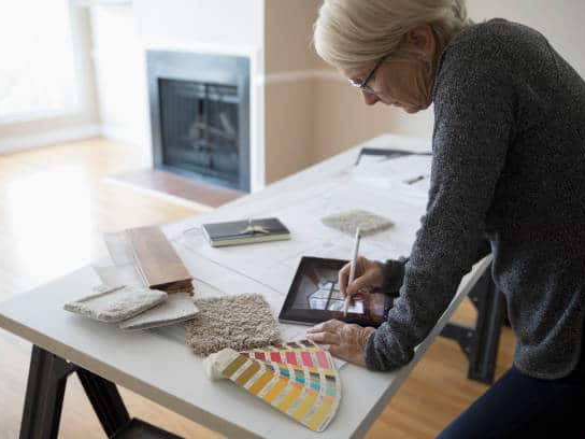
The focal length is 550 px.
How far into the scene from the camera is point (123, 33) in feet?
16.0

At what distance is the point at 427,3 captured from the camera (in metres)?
0.77

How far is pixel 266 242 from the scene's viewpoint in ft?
4.16

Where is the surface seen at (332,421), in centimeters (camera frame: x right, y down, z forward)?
(5, 27, 73)

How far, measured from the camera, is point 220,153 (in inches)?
155

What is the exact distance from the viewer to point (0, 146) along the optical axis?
15.3ft

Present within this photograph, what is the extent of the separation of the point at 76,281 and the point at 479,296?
4.29ft

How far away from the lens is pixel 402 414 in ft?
5.69

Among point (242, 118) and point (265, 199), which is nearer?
point (265, 199)

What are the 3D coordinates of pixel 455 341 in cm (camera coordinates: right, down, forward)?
(61, 46, 207)

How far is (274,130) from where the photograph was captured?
361cm

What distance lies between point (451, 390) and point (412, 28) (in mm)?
1419

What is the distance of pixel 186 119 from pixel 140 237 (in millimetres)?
2999

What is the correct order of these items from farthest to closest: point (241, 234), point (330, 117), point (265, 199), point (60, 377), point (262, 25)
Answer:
1. point (330, 117)
2. point (262, 25)
3. point (265, 199)
4. point (241, 234)
5. point (60, 377)

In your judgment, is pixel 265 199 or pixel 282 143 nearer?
pixel 265 199

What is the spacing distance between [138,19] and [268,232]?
3234mm

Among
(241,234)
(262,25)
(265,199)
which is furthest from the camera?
(262,25)

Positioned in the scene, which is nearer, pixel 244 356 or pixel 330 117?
pixel 244 356

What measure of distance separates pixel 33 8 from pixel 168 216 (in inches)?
110

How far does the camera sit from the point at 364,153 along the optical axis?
6.62 feet

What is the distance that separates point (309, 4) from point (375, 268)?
2927 mm

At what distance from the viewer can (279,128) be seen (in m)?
3.64

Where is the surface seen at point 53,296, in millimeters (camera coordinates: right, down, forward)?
(-437, 141, 1005)
